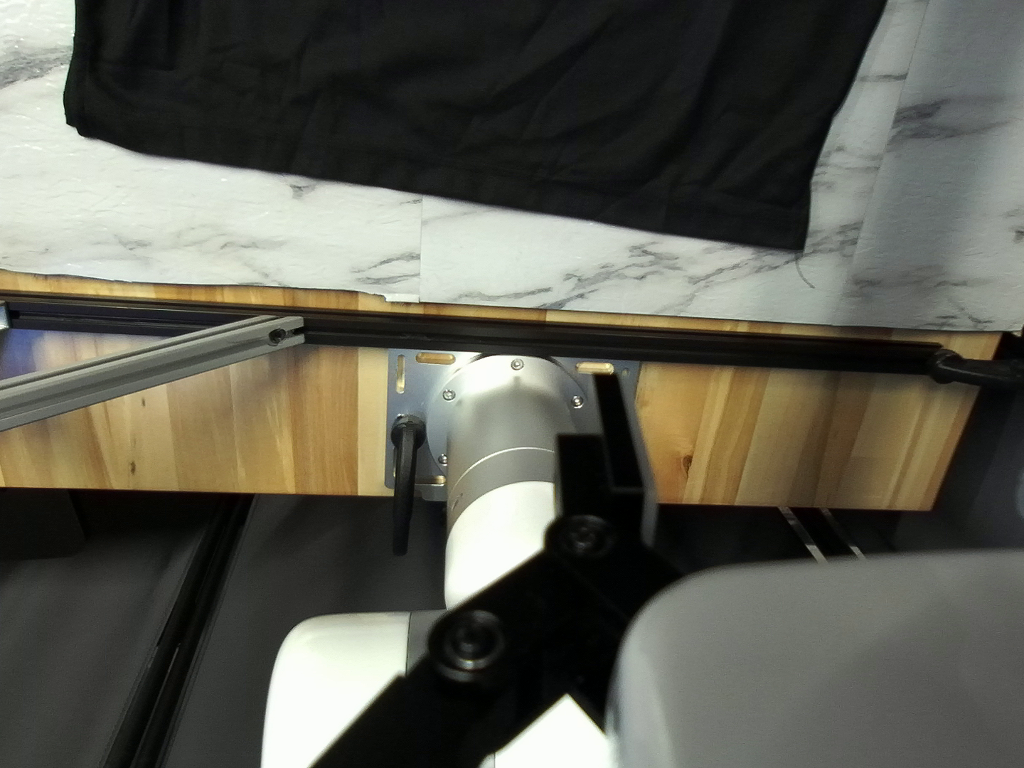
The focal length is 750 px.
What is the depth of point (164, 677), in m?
0.490
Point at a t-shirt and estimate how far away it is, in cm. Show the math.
Pixel: (628, 113)
Endpoints: (70, 124), (829, 124)
Size in the image = 829 - 70 = 759 px
Physical size: about 47.1 cm
Depth = focal length * physical size / size in the image = 750 * 47.1 / 759 = 46.5 cm
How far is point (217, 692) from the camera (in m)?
0.487
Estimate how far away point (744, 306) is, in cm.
54.8
